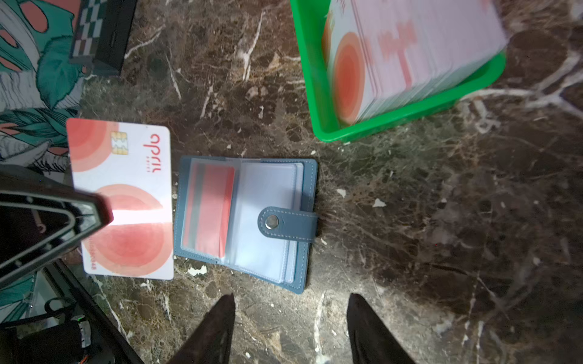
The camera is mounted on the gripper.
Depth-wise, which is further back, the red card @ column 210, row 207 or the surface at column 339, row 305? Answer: The red card @ column 210, row 207 is the more distant one.
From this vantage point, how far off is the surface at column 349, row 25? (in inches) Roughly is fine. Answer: The surface at column 349, row 25 sits about 5 inches away.
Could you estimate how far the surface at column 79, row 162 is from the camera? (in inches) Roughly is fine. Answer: Maybe 4 inches.
